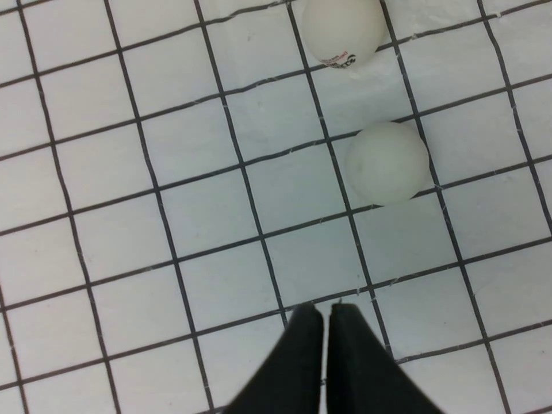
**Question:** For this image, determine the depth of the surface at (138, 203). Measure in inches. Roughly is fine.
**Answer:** 11 in

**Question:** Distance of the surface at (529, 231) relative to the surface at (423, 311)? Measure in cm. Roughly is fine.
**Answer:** 7 cm

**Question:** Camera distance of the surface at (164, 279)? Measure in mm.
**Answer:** 278 mm

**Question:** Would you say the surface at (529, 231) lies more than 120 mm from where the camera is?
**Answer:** Yes

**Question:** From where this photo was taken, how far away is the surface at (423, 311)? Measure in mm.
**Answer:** 259 mm

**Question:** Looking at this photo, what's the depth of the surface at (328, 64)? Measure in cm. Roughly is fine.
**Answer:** 26 cm

